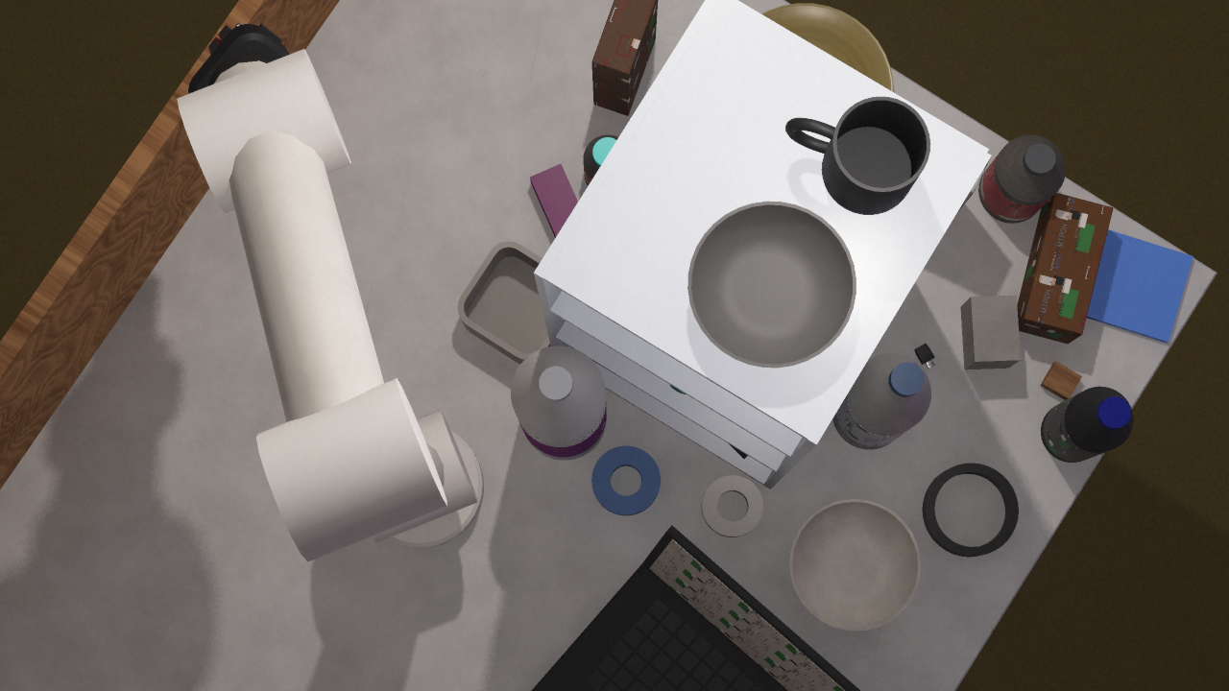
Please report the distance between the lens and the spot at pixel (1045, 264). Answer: 2.17 m.
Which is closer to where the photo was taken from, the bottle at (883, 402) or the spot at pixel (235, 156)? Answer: The spot at pixel (235, 156).
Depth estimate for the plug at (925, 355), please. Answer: 2.23 m.
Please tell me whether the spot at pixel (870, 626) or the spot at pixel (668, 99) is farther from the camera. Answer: The spot at pixel (870, 626).
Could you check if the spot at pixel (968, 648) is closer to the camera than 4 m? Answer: Yes.
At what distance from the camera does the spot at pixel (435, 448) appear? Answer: 2.02 m.
